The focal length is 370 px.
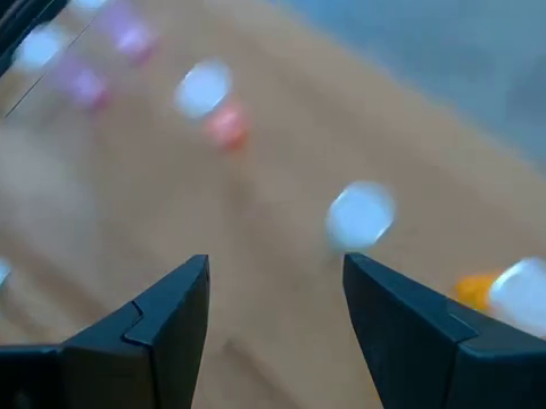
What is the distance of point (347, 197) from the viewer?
0.569 ft

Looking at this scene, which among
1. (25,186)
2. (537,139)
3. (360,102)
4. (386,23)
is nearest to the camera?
(360,102)

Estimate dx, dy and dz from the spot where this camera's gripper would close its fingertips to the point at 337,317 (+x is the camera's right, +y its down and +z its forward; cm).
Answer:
(3.5, 4.9, 11.2)

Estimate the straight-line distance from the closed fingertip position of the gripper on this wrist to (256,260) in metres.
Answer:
0.126

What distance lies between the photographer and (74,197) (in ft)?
1.370

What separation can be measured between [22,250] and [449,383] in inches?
18.74

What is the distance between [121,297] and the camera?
38.7cm

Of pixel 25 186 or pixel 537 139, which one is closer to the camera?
pixel 25 186

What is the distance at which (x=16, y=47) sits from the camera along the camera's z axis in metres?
0.471

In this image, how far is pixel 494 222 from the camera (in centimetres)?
22.2

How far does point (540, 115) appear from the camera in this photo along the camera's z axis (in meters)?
1.119

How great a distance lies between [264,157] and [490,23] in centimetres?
128.2

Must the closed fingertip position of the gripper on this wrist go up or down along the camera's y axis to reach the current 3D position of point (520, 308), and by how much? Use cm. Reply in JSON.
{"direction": "down", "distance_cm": 2.4}

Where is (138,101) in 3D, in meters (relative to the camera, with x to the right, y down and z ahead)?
(-0.099, -0.076, 0.264)

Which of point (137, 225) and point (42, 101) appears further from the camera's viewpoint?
point (42, 101)

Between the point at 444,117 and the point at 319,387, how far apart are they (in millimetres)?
182

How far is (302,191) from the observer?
0.780 ft

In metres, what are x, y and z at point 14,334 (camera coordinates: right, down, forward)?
(-0.291, 0.146, 0.390)

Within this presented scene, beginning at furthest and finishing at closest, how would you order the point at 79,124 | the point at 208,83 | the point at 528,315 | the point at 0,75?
1. the point at 0,75
2. the point at 79,124
3. the point at 208,83
4. the point at 528,315

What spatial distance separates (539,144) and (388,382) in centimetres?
127.7

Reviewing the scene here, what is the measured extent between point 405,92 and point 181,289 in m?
0.216

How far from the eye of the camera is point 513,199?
0.733 feet

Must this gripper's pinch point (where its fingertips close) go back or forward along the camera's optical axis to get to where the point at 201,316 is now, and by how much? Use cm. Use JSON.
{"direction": "back", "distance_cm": 2.0}

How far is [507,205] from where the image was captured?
22.3 centimetres

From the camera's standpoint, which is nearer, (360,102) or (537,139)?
(360,102)

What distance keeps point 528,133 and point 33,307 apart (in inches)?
50.28

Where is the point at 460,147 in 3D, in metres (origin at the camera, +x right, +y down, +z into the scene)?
(0.114, -0.035, 0.233)
